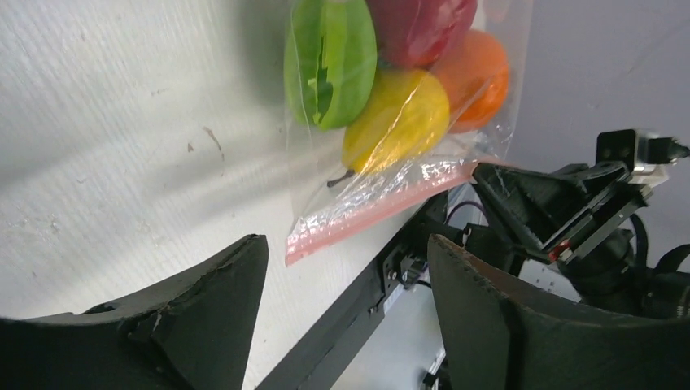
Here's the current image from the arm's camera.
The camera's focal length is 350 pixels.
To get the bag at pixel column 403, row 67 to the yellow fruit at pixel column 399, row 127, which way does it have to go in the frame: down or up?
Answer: down
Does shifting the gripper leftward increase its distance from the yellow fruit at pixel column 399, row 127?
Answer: yes
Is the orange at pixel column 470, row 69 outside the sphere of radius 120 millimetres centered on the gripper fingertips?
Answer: yes
